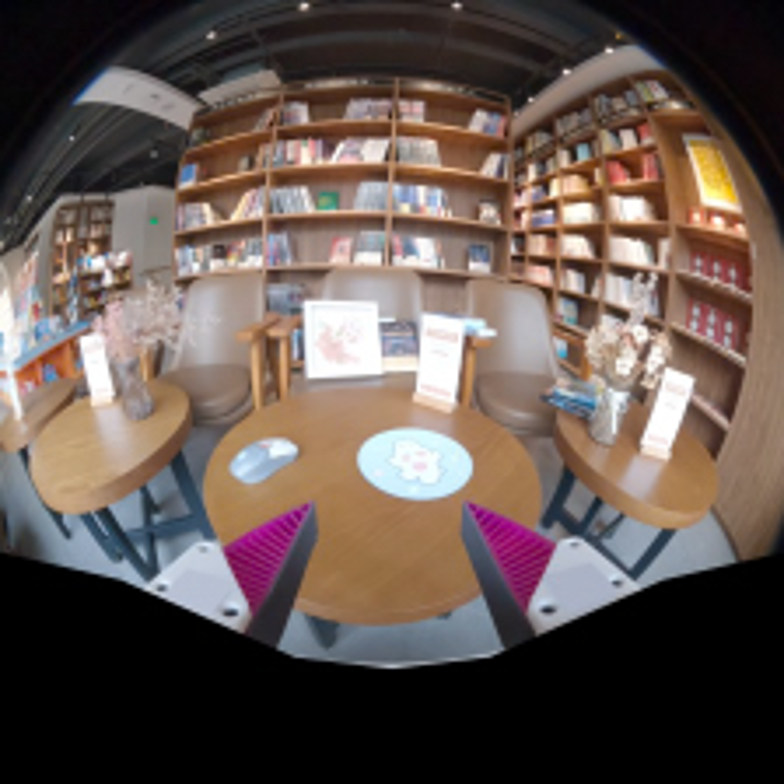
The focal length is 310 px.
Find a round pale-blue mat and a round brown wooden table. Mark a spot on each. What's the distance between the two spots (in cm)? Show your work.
Round pale-blue mat: pixel (414, 470), depth ≈ 50.2 cm
Round brown wooden table: pixel (334, 414), depth ≈ 66.5 cm
Offset across the image ≈ 18.4 cm
Depth offset = 66.5 − 50.2 = 16.3 cm
Distance = √(offset across the image² + depth offset²) = √(18.4² + 16.3²) = 24.6 cm
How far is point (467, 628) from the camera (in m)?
0.626
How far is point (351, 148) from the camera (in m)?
1.576
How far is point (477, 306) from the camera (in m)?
1.284
